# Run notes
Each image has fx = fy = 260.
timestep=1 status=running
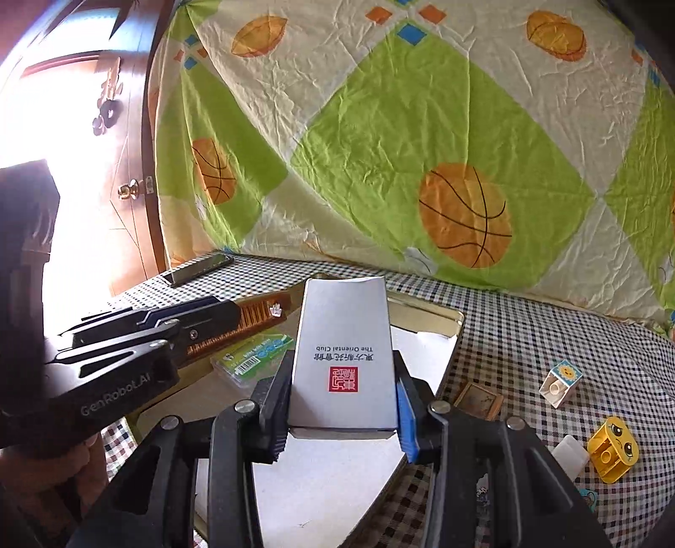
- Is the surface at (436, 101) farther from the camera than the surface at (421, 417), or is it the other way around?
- the surface at (436, 101)
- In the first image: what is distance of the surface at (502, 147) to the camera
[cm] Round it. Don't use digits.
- twenty-eight centimetres
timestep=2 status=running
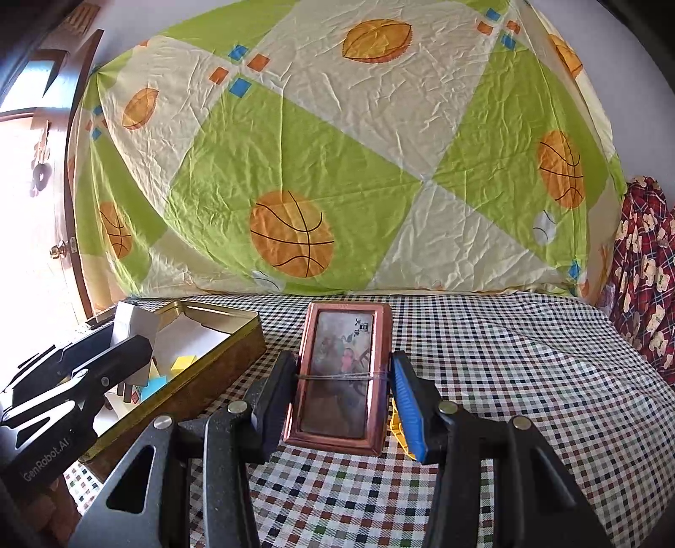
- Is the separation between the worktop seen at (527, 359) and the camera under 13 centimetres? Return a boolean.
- false
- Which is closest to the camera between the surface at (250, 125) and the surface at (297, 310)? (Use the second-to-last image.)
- the surface at (297, 310)
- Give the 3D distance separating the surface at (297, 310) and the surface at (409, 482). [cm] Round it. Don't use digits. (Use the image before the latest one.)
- twenty-four centimetres
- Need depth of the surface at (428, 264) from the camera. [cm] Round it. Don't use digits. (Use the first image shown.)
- forty-two centimetres
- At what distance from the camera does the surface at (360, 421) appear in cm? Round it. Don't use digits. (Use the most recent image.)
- ten centimetres
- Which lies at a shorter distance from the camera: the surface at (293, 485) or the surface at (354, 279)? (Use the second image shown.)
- the surface at (293, 485)
